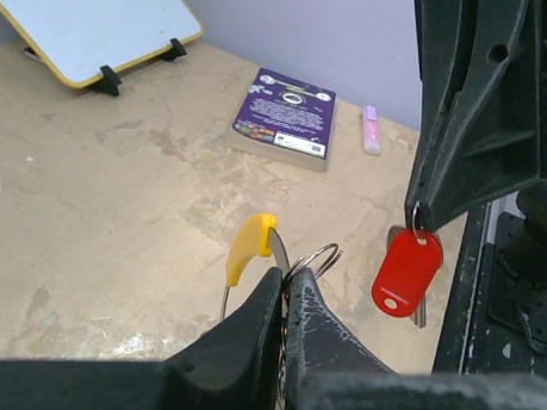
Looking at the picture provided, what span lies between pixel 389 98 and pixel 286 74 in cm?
19.5

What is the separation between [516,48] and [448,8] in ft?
0.115

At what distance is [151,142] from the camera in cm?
59.0

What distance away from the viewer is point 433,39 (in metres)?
0.207

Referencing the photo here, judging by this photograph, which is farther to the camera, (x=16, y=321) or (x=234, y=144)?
(x=234, y=144)

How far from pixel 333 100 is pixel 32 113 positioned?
41.2 cm

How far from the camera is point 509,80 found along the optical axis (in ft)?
0.663

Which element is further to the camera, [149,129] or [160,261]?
[149,129]

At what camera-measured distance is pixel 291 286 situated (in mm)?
125

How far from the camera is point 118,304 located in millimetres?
414

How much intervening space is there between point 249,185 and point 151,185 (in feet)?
0.365

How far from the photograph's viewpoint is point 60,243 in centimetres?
45.1

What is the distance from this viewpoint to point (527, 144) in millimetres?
205

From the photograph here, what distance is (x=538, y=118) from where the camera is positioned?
0.655 feet

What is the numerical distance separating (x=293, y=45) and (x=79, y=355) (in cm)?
62.3

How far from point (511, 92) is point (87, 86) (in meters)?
0.553

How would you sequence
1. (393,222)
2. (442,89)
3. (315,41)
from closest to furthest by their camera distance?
(442,89) → (393,222) → (315,41)

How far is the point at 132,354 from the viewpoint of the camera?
1.254 ft

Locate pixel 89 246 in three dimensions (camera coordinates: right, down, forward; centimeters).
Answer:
(-17.3, 3.9, 45.5)

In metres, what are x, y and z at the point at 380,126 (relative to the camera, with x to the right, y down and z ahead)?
(0.173, -0.126, 0.733)

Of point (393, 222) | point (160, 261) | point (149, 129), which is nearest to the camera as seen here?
point (160, 261)

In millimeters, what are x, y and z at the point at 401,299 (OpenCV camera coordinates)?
(54, 40, 191)

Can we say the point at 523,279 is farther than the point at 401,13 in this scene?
No
